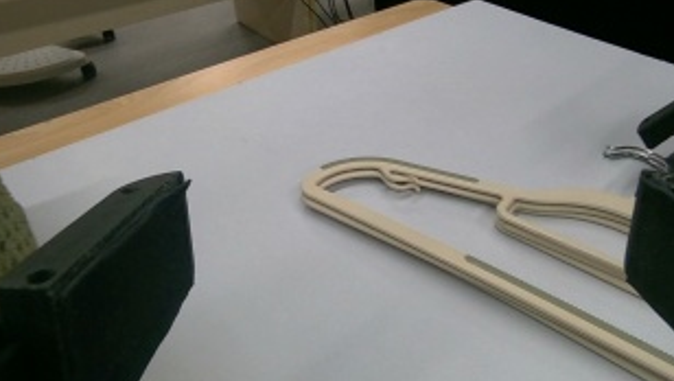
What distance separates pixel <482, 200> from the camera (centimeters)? Pixel <482, 200> sits about 35.2 cm away.
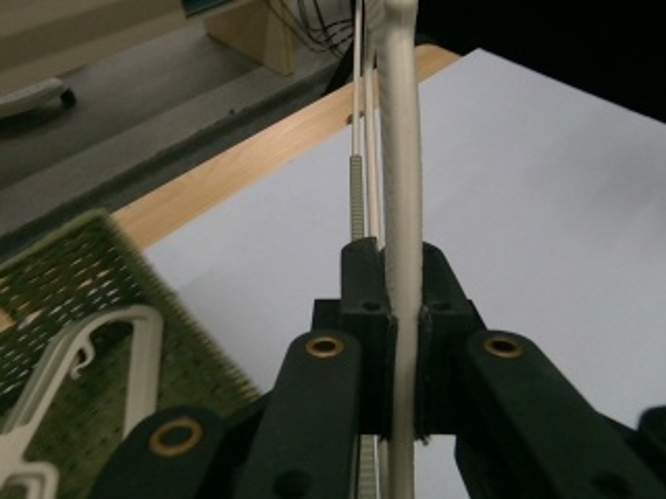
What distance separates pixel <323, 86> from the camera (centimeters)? Pixel <323, 86> sits about 175.6 cm away.
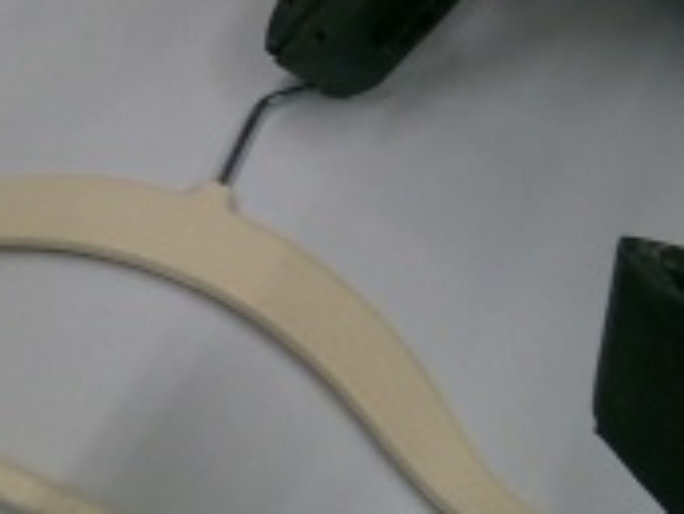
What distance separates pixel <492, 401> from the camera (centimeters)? Pixel <492, 401> sits about 16.8 cm away.
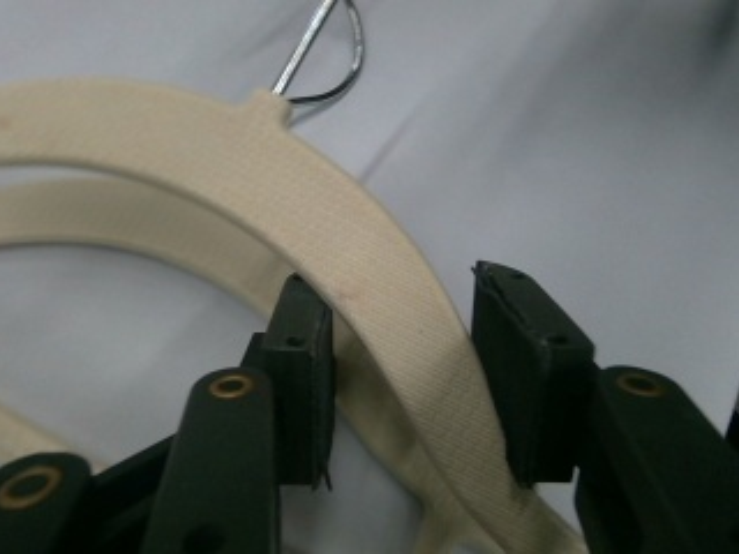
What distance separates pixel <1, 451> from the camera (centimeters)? Pixel <1, 451> sits about 9.8 cm away.
